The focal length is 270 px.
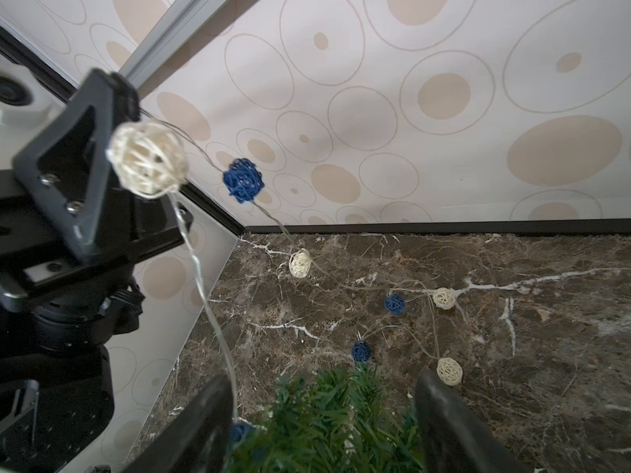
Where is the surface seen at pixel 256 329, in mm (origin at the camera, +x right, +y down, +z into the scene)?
(-125, 186, 573)

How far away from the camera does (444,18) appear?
250mm

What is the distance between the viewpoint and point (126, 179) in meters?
0.116

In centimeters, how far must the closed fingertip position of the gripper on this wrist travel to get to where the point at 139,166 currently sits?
11.1

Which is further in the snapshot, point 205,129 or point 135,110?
point 205,129

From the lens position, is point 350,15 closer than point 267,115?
Yes

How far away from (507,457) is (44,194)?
21.6 cm

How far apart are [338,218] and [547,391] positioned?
43.5cm

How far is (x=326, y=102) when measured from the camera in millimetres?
378

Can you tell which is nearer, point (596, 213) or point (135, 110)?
point (135, 110)

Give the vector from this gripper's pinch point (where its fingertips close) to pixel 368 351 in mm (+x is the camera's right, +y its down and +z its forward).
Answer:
(81, 118, 320)

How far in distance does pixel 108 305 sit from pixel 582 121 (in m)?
0.470

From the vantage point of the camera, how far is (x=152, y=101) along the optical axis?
51.0 centimetres

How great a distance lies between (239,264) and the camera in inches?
28.84

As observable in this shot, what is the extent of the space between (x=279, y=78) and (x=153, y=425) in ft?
2.319

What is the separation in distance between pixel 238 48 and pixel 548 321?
1.674 feet

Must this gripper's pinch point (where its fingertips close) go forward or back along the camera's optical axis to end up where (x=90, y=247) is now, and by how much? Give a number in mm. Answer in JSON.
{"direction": "forward", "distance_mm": 45}

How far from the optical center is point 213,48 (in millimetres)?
368

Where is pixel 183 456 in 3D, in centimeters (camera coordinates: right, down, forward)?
(-3.1, 4.9, 6.4)

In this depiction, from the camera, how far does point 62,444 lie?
0.659 feet

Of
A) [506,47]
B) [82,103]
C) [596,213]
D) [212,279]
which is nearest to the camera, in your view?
[82,103]

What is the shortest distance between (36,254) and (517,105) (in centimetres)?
42.5

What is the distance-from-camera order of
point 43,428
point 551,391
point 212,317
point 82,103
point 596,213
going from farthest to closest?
1. point 212,317
2. point 596,213
3. point 551,391
4. point 43,428
5. point 82,103

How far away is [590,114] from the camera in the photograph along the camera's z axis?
269 millimetres

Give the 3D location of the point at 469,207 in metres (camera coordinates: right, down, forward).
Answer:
(0.259, -0.045, 0.436)

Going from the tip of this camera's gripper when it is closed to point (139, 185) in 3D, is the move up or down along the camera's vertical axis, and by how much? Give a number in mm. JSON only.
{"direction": "up", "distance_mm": 70}

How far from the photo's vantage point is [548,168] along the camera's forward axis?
334 millimetres
